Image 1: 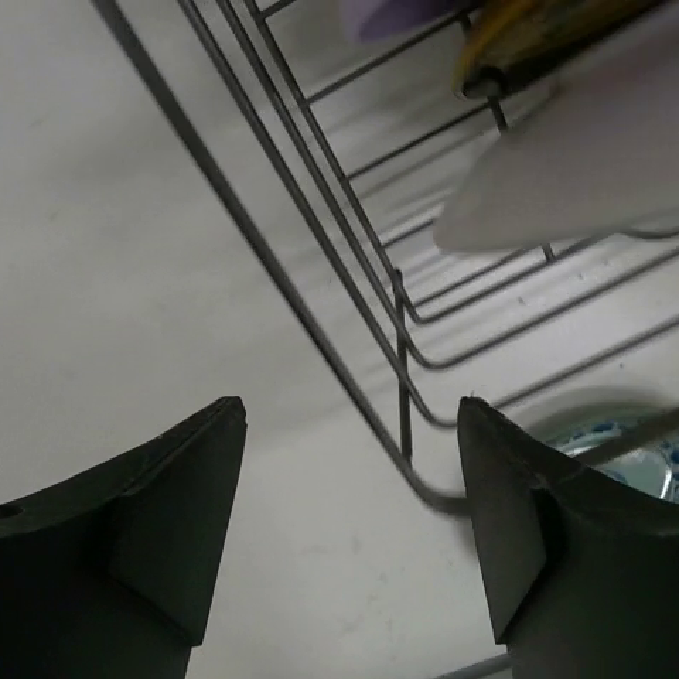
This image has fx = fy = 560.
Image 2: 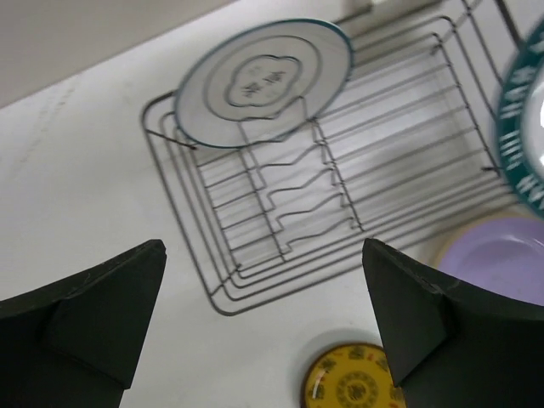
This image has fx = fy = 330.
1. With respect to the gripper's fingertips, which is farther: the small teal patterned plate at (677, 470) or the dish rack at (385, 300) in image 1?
the small teal patterned plate
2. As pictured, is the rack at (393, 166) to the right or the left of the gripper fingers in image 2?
right
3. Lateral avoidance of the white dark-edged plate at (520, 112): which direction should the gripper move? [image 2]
left
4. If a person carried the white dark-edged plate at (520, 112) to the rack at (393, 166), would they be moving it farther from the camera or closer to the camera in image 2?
farther
